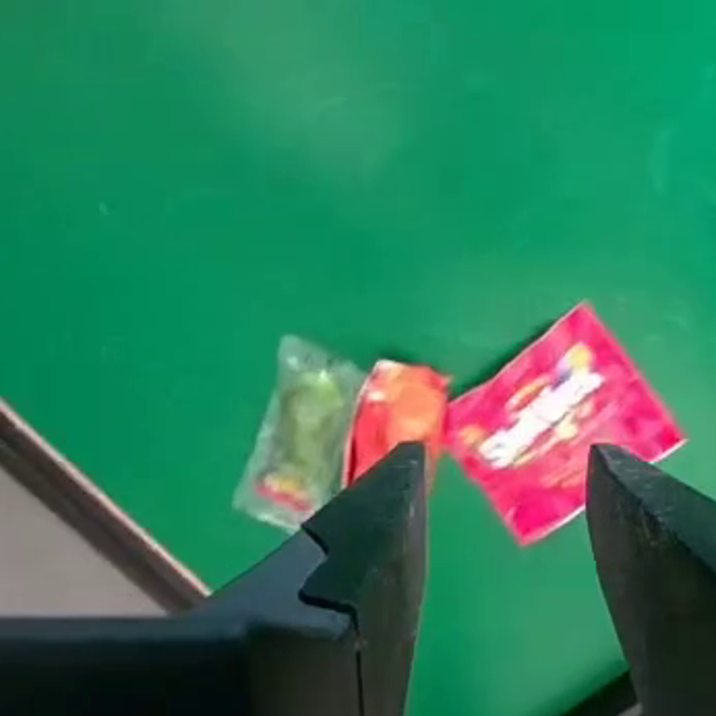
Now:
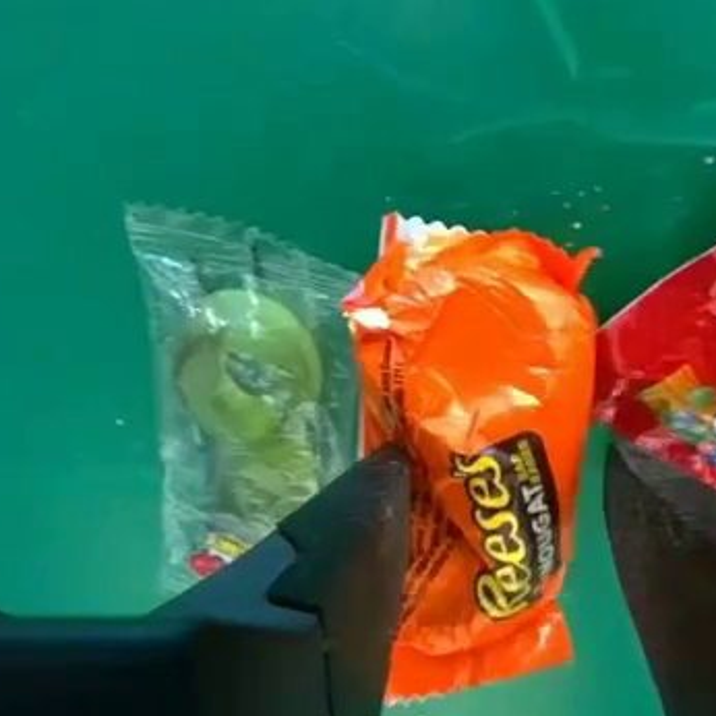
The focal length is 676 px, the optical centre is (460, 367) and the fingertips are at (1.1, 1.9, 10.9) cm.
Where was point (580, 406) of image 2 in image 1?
[439, 431]
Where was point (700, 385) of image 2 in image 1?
[479, 430]
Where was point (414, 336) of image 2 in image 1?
[389, 403]
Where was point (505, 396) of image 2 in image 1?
[415, 426]
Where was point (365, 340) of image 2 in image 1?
[371, 403]
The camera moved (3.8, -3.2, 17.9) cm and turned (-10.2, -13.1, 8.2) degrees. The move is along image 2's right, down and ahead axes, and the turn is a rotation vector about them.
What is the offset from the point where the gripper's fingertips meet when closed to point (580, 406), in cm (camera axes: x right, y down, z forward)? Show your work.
In image 1: (439, 431)
Lens distortion: small
Corrected for the turn = (439, 431) rotated by (10.2, 13.1, -8.2) degrees = (596, 301)
Parallax in y = 301 - 406 = -105 px
Pixels from centre = 301 - 367 = -66 px
Depth = (focal length × move down - pixels from centre × move ahead) / parallax = (676 × (-3.2) - (-66) × 17.9) / (-105) = (-2163.2 - (-1181.4)) / (-105) = -981.8 / (-105) = 9.4 cm
Right of the camera = (x - centre x) × depth / focal length = (580 - 460) × 9.4 / 676 = 1.7 cm
Down from the camera = (y - centre y) × depth / focal length = (406 - 367) × 9.4 / 676 = 0.5 cm
Offset = (right, down, depth) - fingertips = (1.7, 0.5, 9.4) - (1.1, 1.9, 10.9) = (0.6, -1.4, -1.5) cm
If I closed now, would that point be between the fingertips? maybe
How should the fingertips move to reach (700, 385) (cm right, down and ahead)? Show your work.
In image 1: (479, 430)
Lens distortion: small
Corrected for the turn = (479, 430) rotated by (10.2, 13.1, -8.2) degrees = (638, 294)
Parallax in y = 294 - 385 = -91 px
Pixels from centre = 294 - 367 = -73 px
Depth = (focal length × move down - pixels from centre × move ahead) / parallax = (676 × (-3.2) - (-73) × 17.9) / (-91) = (-2163.2 - (-1306.7)) / (-91) = -856.5 / (-91) = 9.4 cm
Right of the camera = (x - centre x) × depth / focal length = (700 - 460) × 9.4 / 676 = 3.3 cm
Down from the camera = (y - centre y) × depth / focal length = (385 - 367) × 9.4 / 676 = 0.3 cm
Offset = (right, down, depth) - fingertips = (3.3, 0.3, 9.4) - (1.1, 1.9, 10.9) = (2.2, -1.6, -1.5) cm
If I closed now, would that point be between the fingertips? no
